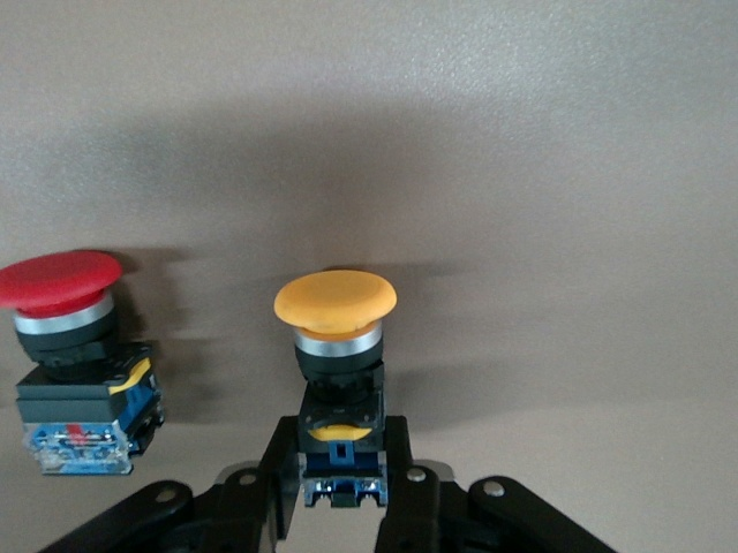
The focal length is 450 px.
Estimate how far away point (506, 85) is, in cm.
14.1
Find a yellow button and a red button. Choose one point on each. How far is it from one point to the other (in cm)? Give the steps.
Yellow button: pixel (329, 302), depth ≈ 14.3 cm
Red button: pixel (54, 285), depth ≈ 14.1 cm
Difference in the image plane ≈ 8.8 cm
Depth difference = 14.3 - 14.1 = 0.2 cm
Distance = sqrt(difference in the image plane^2 + depth difference^2) = sqrt(8.8^2 + 0.2^2) = 8.8 cm
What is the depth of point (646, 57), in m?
0.137
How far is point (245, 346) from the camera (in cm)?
17.7
